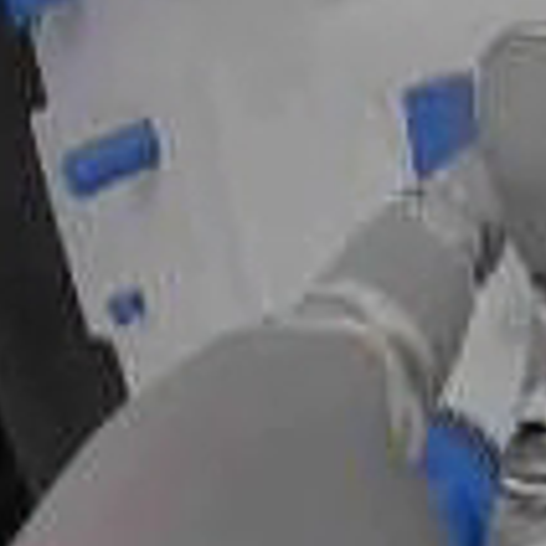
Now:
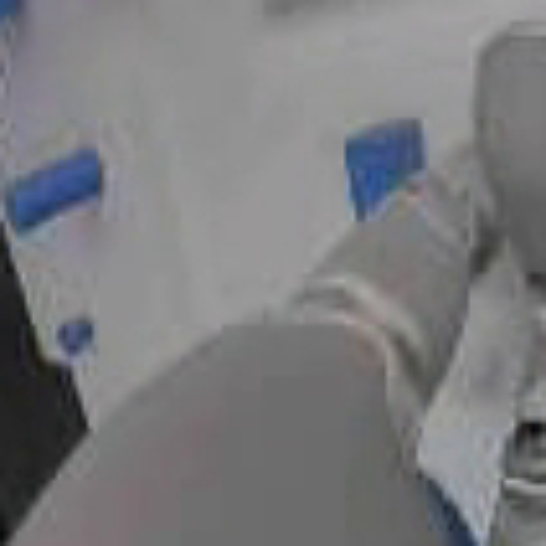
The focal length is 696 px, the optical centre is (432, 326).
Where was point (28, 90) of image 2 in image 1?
[81, 68]
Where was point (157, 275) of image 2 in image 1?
[208, 242]
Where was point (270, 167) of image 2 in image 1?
[324, 131]
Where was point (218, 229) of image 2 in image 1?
[271, 195]
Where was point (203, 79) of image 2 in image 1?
[259, 50]
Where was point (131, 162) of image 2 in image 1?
[185, 131]
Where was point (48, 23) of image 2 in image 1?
[104, 2]
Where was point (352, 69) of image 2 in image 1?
[407, 33]
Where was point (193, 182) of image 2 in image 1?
[246, 151]
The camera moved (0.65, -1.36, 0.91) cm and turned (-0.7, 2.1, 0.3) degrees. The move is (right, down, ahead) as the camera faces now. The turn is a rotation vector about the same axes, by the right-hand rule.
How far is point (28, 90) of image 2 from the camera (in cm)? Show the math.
Same point in image 1: (81, 68)
Lens distortion: too large to triangulate
Depth by eye ≈ 27.5 cm
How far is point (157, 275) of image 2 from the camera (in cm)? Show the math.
Same point in image 1: (208, 242)
Lens distortion: too large to triangulate
Depth by eye ≈ 24.7 cm
